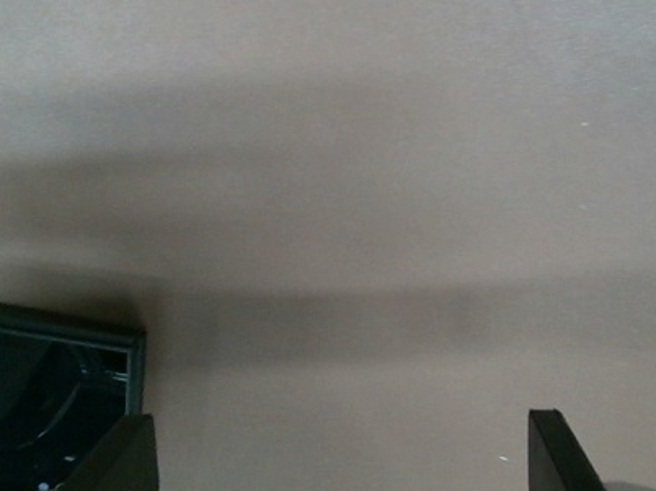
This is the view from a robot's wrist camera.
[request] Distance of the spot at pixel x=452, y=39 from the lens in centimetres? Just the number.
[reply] 22.1
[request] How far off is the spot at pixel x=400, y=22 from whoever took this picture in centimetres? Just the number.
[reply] 22.2
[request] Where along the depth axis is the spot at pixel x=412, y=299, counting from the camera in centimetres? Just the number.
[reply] 25.2
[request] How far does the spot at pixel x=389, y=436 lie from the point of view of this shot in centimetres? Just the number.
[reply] 27.2
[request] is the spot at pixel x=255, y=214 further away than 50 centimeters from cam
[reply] no
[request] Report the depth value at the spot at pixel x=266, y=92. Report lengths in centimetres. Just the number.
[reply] 23.6
